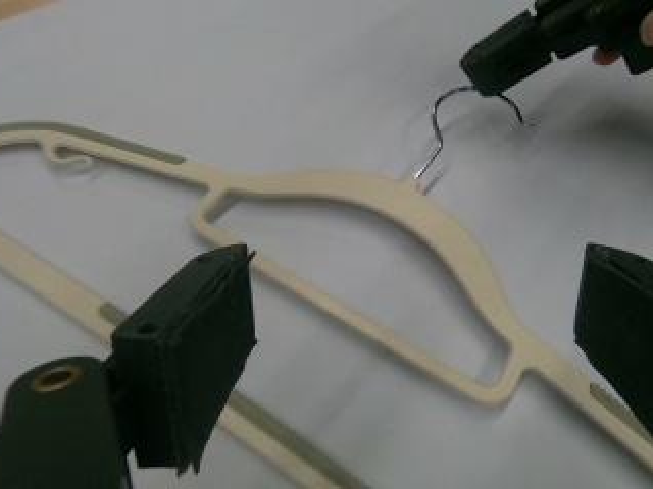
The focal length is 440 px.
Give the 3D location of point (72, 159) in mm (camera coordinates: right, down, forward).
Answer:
(-128, -43, 236)

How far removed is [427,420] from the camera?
15.9 centimetres

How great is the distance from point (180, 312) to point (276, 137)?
0.187 meters

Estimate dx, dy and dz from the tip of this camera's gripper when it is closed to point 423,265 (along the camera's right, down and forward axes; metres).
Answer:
(0.023, 0.002, 0.085)

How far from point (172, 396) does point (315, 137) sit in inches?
7.74

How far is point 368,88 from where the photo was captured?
27.1cm

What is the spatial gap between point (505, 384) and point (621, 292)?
96mm

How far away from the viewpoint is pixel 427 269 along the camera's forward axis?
0.640 ft

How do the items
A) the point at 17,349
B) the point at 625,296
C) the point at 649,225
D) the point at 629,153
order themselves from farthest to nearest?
the point at 629,153 → the point at 649,225 → the point at 17,349 → the point at 625,296

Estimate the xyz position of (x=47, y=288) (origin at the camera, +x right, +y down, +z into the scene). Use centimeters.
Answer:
(-11.4, 1.8, 19.3)

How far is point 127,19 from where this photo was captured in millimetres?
316

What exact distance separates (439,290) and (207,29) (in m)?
0.243

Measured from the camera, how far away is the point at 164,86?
0.273 metres

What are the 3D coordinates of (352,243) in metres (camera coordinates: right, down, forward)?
(0.012, 0.000, 0.204)

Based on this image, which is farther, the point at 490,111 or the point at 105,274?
the point at 490,111

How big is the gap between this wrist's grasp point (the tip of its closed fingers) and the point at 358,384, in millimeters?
72

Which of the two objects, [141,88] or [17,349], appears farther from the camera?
[141,88]

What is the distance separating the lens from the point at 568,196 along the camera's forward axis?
219mm

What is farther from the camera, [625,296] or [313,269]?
[313,269]

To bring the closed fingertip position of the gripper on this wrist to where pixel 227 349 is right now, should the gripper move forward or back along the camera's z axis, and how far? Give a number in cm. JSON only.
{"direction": "back", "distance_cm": 2.6}

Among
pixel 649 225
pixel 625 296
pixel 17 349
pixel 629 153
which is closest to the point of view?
pixel 625 296

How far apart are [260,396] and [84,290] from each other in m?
0.088

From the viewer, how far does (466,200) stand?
0.716 feet

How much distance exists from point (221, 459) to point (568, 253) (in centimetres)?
17.1

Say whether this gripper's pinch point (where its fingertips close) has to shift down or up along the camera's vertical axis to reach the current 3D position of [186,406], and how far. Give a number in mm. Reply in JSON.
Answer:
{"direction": "down", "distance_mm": 18}

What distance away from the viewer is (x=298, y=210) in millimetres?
216

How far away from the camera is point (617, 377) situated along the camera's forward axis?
3.21 inches
